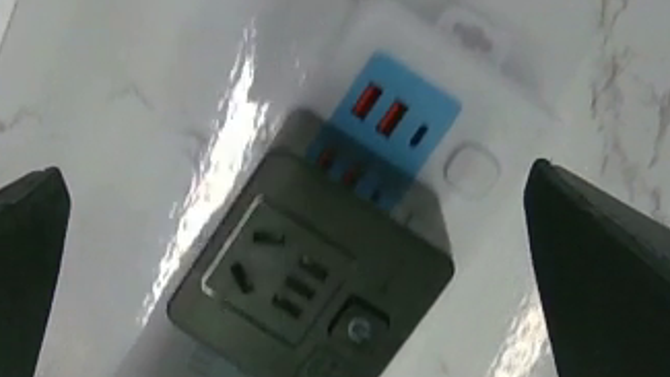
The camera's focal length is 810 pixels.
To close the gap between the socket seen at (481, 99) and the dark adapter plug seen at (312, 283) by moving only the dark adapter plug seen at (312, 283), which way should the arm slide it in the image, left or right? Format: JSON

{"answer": "right"}

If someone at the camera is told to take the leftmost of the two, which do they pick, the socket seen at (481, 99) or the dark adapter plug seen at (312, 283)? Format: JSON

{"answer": "the dark adapter plug"}

